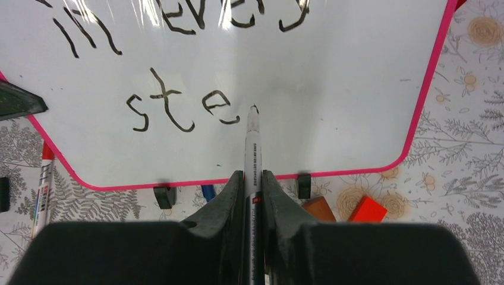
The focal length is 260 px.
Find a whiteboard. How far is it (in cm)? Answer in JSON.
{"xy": [170, 62], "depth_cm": 19.9}
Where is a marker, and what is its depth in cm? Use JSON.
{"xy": [252, 255], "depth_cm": 9.8}
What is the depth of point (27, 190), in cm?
31.5
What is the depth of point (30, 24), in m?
0.182
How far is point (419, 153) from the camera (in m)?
0.291
